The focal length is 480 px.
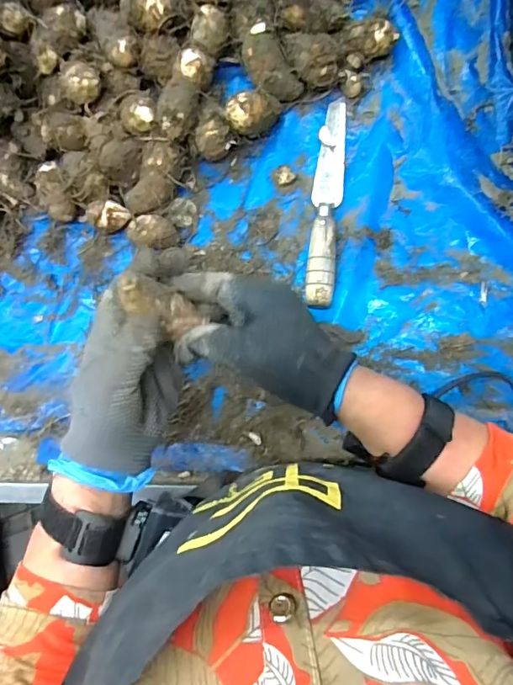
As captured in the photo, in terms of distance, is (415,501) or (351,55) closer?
(415,501)

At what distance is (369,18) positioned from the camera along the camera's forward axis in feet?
1.47

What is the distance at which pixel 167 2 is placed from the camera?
44.7 cm

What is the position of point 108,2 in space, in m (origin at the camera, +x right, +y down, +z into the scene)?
(-0.143, -0.329, 0.463)

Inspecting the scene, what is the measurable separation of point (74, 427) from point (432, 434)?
243 millimetres

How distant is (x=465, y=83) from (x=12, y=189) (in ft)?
1.53

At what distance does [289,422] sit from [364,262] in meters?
0.17

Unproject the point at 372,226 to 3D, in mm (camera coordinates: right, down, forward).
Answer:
(113, -112, 462)

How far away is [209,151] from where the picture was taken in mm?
462

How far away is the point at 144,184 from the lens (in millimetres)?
465

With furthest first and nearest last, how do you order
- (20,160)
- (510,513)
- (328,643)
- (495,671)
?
1. (20,160)
2. (510,513)
3. (328,643)
4. (495,671)

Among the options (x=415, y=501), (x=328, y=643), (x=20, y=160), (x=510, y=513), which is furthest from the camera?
(x=20, y=160)

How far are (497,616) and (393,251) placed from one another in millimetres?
334

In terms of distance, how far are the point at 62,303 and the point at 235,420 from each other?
0.22 meters

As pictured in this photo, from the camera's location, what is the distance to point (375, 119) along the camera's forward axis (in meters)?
0.47

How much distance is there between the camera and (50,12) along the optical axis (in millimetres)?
441

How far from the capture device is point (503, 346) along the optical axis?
450 mm

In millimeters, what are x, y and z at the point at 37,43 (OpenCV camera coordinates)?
(-205, -280, 448)

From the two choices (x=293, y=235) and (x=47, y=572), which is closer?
(x=47, y=572)

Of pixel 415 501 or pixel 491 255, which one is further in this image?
pixel 491 255

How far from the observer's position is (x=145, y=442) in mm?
351

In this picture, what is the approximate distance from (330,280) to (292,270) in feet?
0.15

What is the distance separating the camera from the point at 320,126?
47.7 cm
